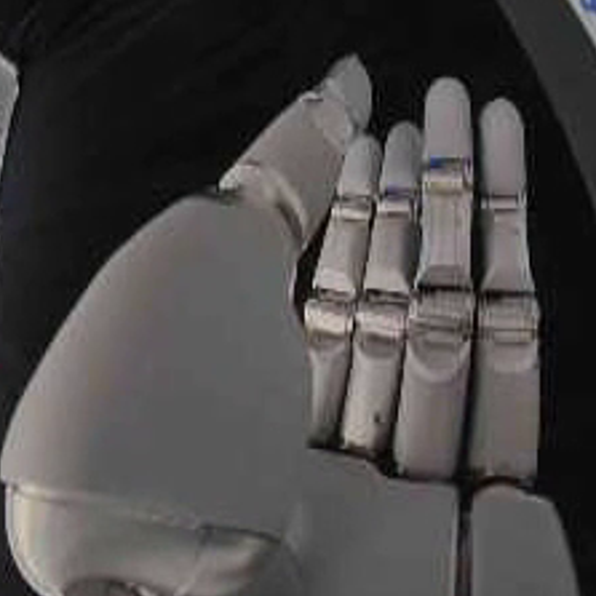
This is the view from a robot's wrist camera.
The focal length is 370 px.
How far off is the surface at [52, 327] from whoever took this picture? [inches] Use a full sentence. The surface at [52, 327] is at a depth of 36.7 inches.
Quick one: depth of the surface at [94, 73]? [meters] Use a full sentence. From where the picture was taken, the surface at [94, 73] is about 1.040 meters away.
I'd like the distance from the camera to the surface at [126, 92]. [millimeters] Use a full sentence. Looking through the camera, the surface at [126, 92] is about 952 millimeters away.
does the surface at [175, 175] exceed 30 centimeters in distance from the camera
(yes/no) yes
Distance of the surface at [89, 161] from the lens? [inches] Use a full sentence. In camera coordinates, the surface at [89, 161] has a depth of 38.3 inches.
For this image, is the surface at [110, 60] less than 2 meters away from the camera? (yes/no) yes
